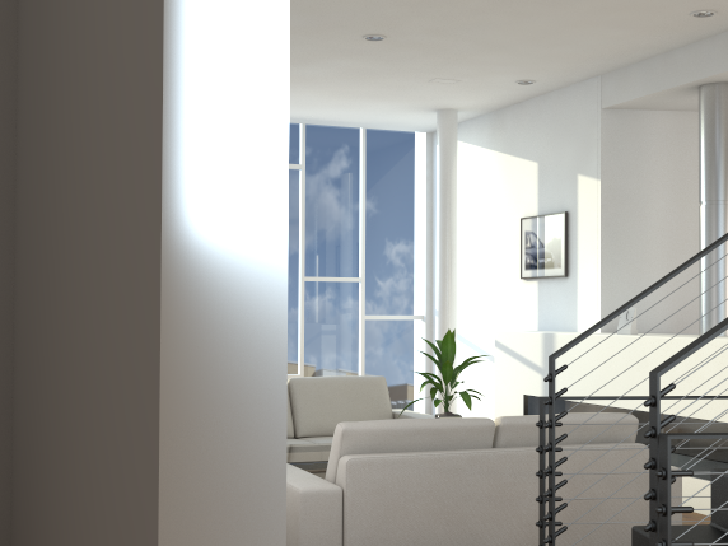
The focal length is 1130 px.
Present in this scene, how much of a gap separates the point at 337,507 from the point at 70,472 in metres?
2.27

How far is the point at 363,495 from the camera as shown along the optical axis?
400 centimetres

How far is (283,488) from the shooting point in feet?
3.89

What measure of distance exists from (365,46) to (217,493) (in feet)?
17.0

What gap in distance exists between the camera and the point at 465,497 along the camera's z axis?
4.14m

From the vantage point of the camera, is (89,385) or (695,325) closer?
(89,385)

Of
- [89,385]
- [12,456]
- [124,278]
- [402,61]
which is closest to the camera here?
[124,278]

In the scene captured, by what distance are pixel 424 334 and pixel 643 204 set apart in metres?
2.66

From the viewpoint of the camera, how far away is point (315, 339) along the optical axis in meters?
8.70

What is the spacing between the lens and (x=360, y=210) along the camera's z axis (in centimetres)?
886

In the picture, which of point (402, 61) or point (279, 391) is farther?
point (402, 61)

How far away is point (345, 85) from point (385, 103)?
66 cm

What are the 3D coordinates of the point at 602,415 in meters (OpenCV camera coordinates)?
(0.95, 0.56, 4.44)

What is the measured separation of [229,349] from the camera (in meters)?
1.17

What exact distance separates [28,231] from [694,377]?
3.76m

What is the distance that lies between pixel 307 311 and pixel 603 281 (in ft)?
8.83

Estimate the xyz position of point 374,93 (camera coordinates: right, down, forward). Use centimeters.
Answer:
(7, -118, 745)

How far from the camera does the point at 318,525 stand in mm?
3954

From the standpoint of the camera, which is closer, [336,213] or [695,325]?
[695,325]

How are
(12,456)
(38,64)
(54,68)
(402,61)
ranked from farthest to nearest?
(402,61) → (12,456) → (38,64) → (54,68)

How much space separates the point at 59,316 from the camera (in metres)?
1.99

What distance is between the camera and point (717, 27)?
564 centimetres

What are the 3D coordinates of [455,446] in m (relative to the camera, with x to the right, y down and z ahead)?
(0.34, 0.65, 4.22)
